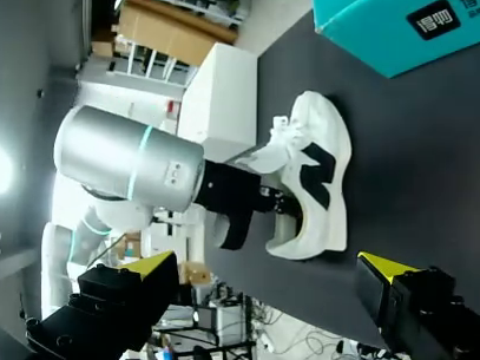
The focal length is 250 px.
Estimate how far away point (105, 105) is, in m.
4.138
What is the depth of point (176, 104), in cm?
482.1
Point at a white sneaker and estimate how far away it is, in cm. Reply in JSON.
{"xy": [309, 144], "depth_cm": 39.2}
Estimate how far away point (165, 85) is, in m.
4.774
